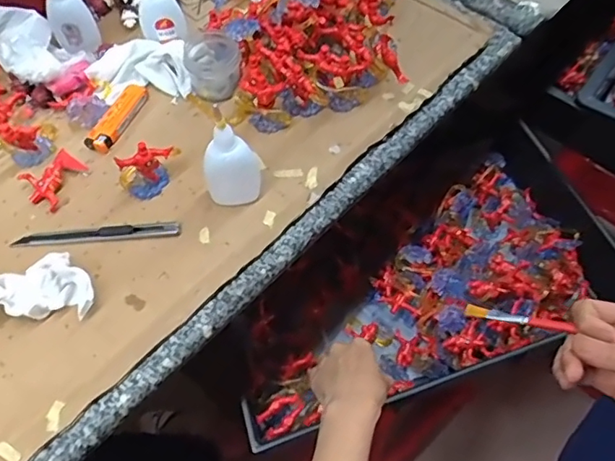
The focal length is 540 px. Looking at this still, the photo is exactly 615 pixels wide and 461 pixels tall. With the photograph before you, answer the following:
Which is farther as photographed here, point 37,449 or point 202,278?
point 202,278

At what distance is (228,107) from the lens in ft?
1.697

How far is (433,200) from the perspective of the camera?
2.445 ft

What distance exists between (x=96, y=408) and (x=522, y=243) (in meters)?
0.555

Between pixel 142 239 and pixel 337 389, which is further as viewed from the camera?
pixel 337 389

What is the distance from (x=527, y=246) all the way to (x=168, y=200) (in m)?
0.476

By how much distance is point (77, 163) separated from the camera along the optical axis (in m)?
0.490

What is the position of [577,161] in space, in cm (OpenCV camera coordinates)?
(40.7, -10.4, 81.3)

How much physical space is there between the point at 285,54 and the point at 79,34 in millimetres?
230

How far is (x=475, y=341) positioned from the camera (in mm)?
607

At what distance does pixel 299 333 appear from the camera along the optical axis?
2.131 feet

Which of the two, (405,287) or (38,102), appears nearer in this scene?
(38,102)

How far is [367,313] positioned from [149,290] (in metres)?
0.322

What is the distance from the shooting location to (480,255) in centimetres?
68.4

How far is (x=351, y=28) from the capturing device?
0.521 metres

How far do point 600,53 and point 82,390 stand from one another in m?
0.829

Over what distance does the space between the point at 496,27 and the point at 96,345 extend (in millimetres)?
510

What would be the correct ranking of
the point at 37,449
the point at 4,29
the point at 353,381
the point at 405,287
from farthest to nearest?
1. the point at 405,287
2. the point at 4,29
3. the point at 353,381
4. the point at 37,449

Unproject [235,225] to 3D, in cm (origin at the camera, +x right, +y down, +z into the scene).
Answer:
(-6.0, -0.5, 45.2)

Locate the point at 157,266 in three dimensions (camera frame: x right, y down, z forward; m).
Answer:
(-0.121, 0.029, 0.431)

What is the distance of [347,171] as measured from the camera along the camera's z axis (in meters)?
0.487

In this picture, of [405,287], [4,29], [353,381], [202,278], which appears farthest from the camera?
[405,287]

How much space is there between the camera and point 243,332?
615 mm
